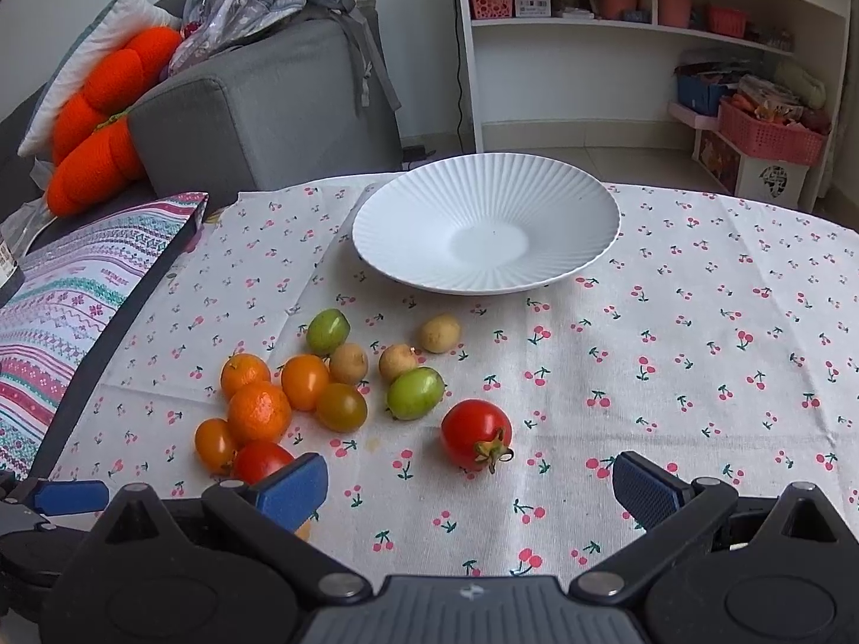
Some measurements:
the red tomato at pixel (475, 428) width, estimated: 0.04 m
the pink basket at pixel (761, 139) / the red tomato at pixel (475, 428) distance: 1.11 m
